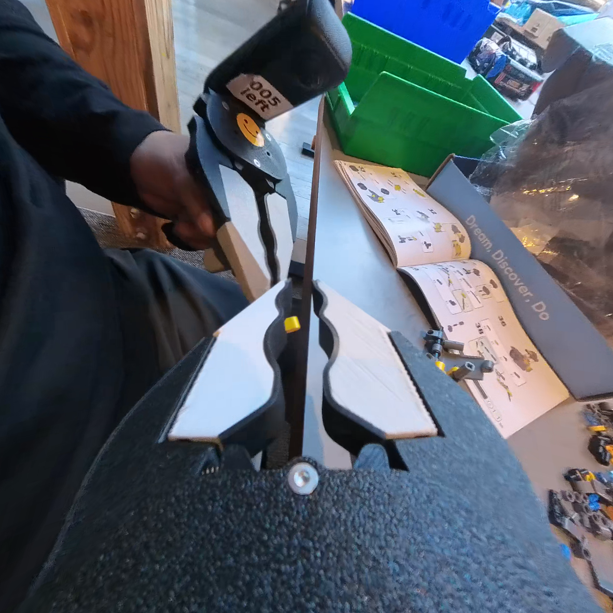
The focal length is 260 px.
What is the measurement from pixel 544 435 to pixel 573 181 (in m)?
0.279

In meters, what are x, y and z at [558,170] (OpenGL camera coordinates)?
(0.287, 0.155, -0.304)

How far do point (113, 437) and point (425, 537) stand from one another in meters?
0.069

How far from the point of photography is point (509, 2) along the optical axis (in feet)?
9.090

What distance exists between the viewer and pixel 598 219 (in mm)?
306

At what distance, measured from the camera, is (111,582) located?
0.039 meters

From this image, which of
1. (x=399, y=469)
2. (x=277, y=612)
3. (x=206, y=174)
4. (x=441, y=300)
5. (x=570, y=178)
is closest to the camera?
(x=277, y=612)

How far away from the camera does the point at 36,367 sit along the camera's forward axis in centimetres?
12.3

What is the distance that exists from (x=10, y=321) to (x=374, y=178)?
15.27 inches

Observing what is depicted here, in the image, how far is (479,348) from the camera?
265 mm

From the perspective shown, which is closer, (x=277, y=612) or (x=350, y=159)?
(x=277, y=612)

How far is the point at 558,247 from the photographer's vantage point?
296 millimetres

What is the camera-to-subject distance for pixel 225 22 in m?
2.487

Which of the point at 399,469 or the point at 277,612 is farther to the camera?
the point at 399,469

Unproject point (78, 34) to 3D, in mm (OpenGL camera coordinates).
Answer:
(-456, 544, -534)

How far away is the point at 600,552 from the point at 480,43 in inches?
43.31

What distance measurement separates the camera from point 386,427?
6.5cm

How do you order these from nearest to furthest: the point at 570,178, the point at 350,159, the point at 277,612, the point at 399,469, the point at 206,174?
1. the point at 277,612
2. the point at 399,469
3. the point at 206,174
4. the point at 570,178
5. the point at 350,159

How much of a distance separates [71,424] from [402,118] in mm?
451

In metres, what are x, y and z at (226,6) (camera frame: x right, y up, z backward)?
(-0.816, 3.044, -2.711)

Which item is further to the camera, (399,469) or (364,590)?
(399,469)

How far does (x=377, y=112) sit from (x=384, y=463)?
1.331 feet

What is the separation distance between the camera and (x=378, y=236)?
0.311 m
